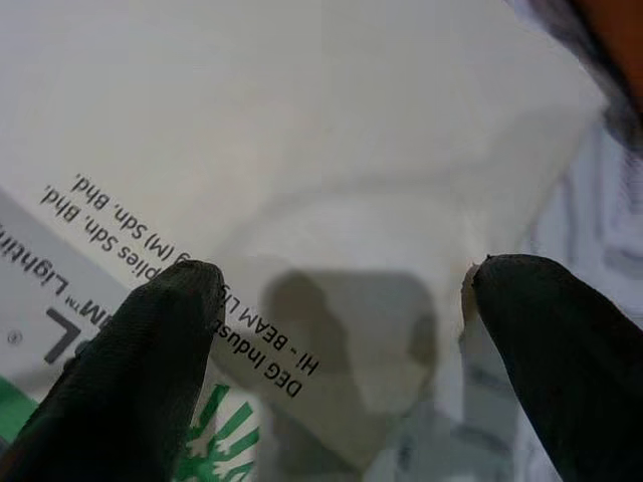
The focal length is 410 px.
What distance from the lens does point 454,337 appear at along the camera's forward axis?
10.9 centimetres

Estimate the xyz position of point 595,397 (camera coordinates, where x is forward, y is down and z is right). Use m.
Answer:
(0.062, 0.024, 0.041)

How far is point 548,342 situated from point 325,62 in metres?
0.090

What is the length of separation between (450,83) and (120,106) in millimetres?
92

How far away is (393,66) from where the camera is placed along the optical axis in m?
0.117

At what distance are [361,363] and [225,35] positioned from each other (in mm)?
96

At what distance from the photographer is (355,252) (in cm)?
10.8

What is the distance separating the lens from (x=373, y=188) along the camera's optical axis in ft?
0.362

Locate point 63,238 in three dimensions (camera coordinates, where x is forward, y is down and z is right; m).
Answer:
(0.099, -0.001, -0.065)

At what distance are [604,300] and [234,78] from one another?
0.100 meters

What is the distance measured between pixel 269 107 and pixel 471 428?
10.2 cm

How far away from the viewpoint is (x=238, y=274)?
4.09 inches

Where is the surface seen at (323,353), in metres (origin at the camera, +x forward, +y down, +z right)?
(0.104, 0.029, -0.001)

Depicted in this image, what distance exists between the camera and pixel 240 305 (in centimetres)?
10.3

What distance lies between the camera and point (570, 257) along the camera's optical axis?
11.9cm

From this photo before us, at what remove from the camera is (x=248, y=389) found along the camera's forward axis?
3.97 inches

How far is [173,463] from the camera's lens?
74 mm

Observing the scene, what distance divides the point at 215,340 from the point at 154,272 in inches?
0.90
